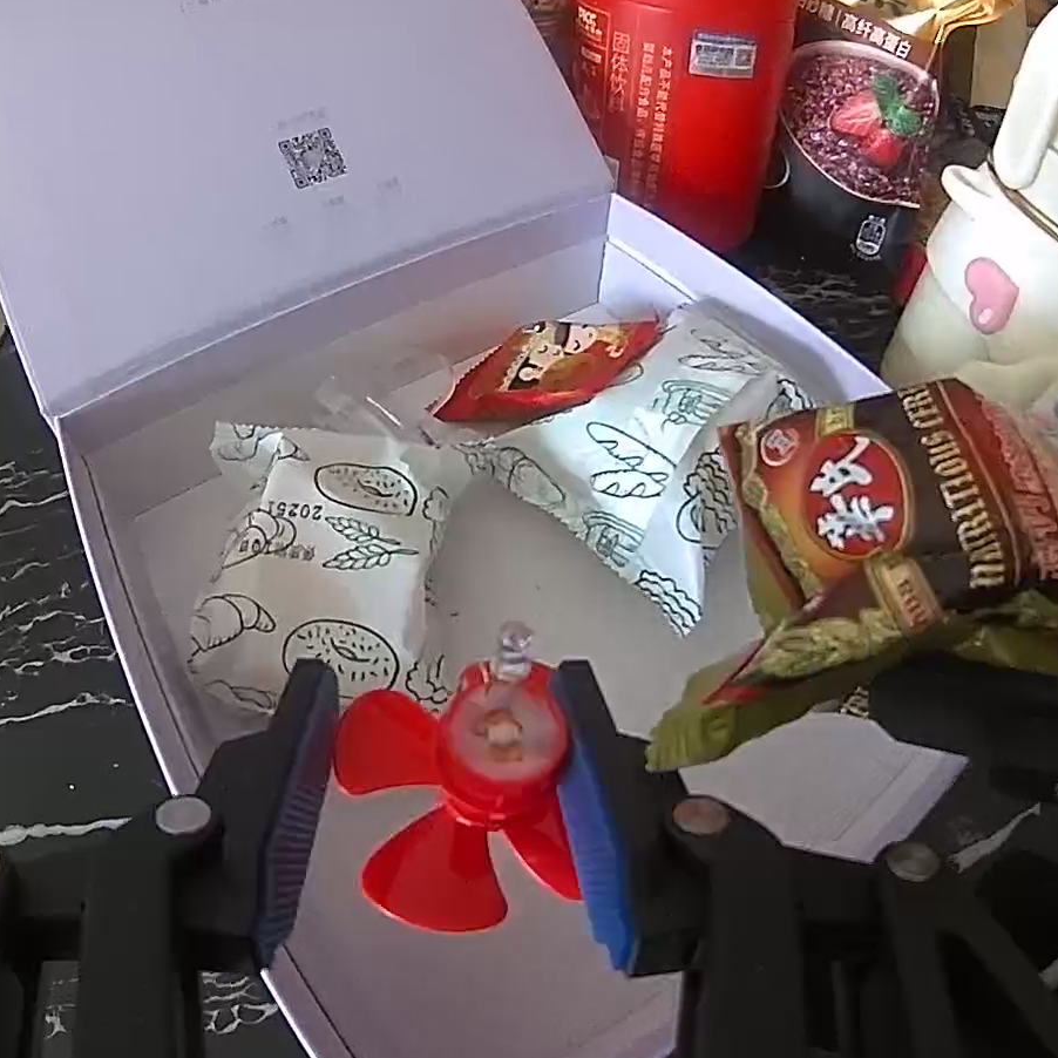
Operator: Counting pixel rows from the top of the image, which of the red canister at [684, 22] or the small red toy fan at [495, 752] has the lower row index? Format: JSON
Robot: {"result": "the red canister"}
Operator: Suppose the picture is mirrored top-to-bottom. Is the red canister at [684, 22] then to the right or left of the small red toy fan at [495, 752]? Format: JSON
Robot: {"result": "right"}
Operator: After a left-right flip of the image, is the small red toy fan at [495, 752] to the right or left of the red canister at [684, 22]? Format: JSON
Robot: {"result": "right"}
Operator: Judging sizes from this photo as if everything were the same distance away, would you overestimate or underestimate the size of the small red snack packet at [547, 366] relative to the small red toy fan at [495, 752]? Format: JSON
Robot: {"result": "underestimate"}
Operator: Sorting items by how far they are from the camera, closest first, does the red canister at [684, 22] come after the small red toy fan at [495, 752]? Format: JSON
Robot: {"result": "yes"}
